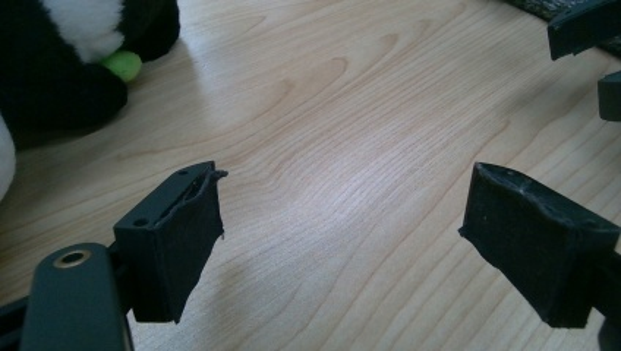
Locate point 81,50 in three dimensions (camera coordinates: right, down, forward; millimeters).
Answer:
(-86, -47, 118)

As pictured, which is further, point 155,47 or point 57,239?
point 155,47

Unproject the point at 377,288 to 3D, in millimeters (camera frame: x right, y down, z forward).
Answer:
(26, 45, 126)

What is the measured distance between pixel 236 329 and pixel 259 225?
0.041m

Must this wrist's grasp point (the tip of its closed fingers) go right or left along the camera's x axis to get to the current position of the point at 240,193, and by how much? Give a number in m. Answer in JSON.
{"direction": "left", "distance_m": 0.041}

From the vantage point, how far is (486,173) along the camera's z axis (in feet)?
0.278

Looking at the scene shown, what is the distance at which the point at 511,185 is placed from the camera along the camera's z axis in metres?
0.078

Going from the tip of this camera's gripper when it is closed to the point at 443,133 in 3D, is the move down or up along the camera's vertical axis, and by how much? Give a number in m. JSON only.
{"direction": "up", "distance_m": 0.025}

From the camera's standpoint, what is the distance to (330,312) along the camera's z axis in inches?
4.70

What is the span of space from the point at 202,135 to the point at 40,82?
0.063 meters

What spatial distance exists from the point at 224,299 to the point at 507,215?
0.097 meters

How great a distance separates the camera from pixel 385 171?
0.157m

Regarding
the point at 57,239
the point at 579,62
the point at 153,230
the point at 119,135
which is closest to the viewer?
the point at 153,230

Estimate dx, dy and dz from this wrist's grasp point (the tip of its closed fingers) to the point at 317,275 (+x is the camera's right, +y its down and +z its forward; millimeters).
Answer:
(-7, 38, 15)

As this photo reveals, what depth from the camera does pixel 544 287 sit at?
69 mm

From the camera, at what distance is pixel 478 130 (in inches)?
7.08

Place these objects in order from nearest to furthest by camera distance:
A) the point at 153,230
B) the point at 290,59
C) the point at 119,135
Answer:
the point at 153,230 < the point at 119,135 < the point at 290,59

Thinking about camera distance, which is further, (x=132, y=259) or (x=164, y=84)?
(x=164, y=84)

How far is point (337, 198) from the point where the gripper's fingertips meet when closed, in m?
0.036

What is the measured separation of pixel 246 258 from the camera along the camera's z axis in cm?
12.7

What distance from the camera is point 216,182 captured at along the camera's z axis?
9.6cm

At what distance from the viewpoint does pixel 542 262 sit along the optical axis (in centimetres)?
6.9

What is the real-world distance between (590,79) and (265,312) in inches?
10.31

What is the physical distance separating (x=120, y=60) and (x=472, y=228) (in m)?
0.158

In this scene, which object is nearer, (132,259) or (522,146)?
(132,259)

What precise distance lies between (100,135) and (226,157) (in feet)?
0.200

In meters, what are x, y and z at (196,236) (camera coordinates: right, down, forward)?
(-0.030, 0.016, 0.083)
